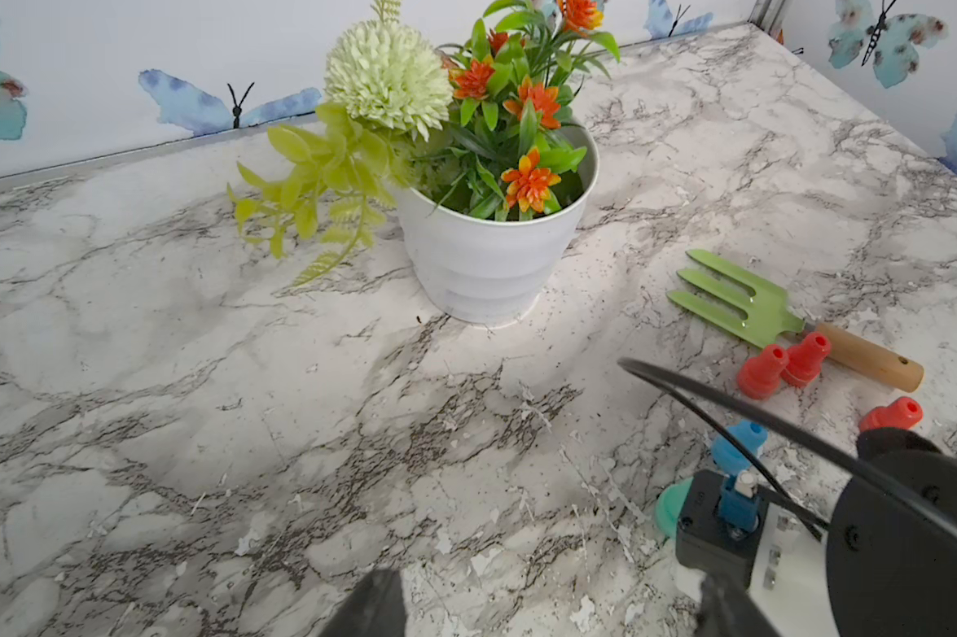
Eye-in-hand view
- How far must the end effector move forward until its tips are level with the flower pot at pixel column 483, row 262?
- 8.9 inches
- How far must the end effector move forward until its tips are level with the green fork?
- 12.5 inches
- Which way must you shift to be aligned with the flower pot: left or right?
- left
- Which way, and how far, should the hand shift sideways to be centered on the green fork?
- 6.7 inches to the right
